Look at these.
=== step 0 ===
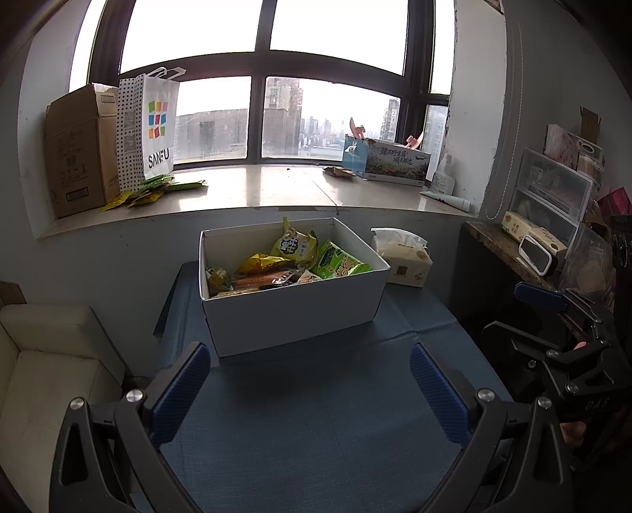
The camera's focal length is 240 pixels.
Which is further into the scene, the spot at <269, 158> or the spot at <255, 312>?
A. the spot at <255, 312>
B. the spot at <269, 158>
B. the spot at <269, 158>
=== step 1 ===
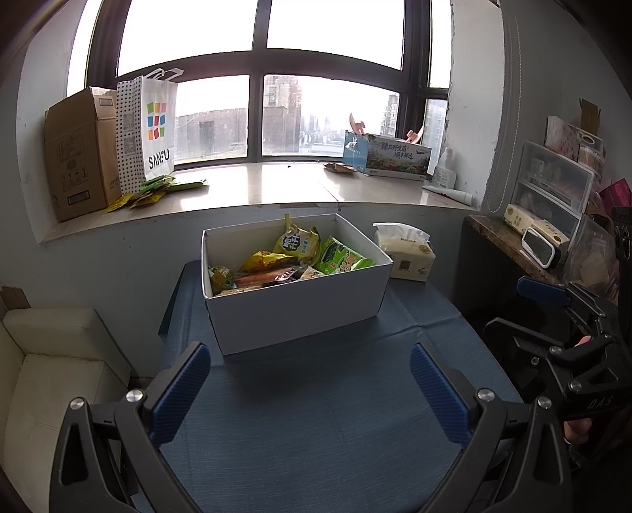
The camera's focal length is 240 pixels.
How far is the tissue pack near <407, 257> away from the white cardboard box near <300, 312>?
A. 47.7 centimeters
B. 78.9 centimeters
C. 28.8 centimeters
C. 28.8 centimeters
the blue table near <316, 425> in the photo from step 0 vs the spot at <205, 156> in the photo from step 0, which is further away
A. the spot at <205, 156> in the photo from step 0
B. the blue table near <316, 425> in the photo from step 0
A. the spot at <205, 156> in the photo from step 0
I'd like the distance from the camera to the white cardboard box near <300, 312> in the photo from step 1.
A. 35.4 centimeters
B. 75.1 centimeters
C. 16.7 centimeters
A. 35.4 centimeters
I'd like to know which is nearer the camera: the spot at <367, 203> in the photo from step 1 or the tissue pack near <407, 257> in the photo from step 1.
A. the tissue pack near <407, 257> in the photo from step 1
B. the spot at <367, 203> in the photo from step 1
A. the tissue pack near <407, 257> in the photo from step 1
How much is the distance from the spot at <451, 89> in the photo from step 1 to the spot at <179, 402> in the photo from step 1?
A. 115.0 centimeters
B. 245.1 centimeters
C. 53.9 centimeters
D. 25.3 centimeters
A. 115.0 centimeters
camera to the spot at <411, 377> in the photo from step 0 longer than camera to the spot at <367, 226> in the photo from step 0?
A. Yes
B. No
B. No
